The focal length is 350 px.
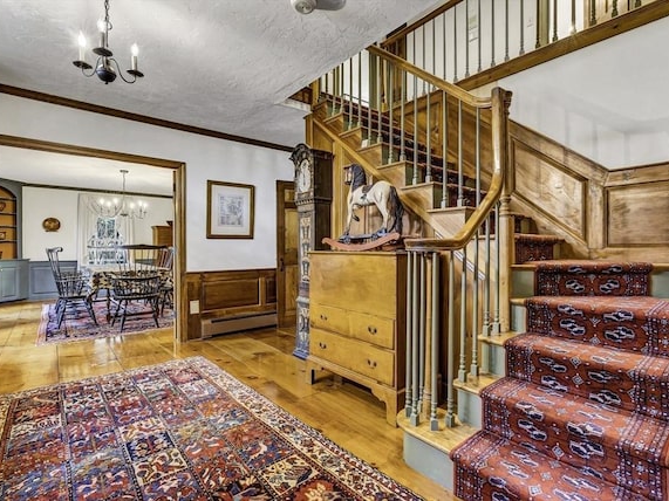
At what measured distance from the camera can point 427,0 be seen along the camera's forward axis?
80.3 inches

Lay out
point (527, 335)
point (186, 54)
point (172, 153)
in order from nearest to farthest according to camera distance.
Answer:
point (527, 335), point (186, 54), point (172, 153)

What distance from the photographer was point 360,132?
309 centimetres

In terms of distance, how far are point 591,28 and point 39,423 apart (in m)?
4.56

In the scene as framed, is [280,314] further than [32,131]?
Yes

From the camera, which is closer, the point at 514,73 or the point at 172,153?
the point at 514,73

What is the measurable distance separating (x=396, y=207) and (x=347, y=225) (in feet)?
2.01

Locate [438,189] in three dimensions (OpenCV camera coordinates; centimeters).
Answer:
(74, -44, 250)

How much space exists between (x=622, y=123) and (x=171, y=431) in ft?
11.7

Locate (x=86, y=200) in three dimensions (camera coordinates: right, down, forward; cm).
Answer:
(-588, -118, 847)

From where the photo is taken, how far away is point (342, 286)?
2605mm

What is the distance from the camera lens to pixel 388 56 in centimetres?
299

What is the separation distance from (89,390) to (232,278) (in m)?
2.11

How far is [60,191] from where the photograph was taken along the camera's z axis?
8.16m

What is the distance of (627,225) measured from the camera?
2.37 m

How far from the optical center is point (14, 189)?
751 centimetres

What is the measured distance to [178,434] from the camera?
2.06 m

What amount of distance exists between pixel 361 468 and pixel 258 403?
0.99 metres

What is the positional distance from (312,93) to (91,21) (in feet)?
6.49

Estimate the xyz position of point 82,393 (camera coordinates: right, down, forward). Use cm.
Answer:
(-186, 106, 264)

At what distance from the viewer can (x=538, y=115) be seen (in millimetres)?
2878

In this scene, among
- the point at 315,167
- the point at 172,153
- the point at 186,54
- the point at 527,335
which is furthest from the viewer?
the point at 172,153
